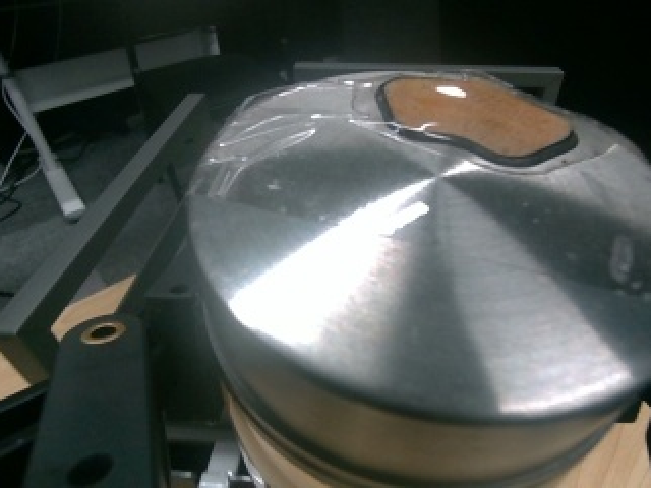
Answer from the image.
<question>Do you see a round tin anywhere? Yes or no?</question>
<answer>Yes.</answer>
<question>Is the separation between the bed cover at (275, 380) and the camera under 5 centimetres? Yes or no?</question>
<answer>I don't see the bed cover anywhere in the frame.</answer>
